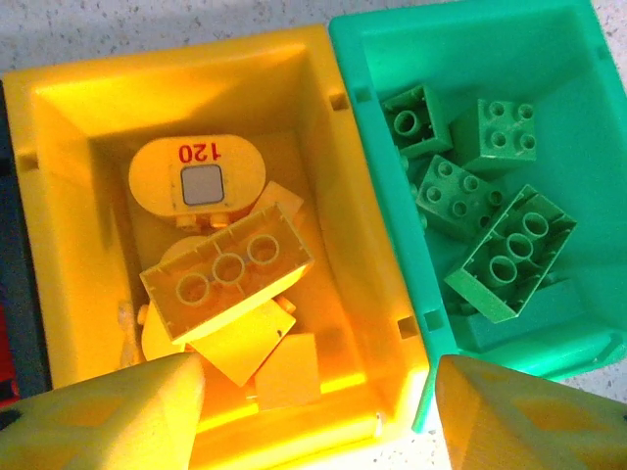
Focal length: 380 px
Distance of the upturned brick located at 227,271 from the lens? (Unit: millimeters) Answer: 155mm
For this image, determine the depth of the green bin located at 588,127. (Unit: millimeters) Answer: 171mm
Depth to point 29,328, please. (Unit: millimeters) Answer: 121mm
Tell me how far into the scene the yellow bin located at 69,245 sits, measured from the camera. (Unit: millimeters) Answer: 133mm
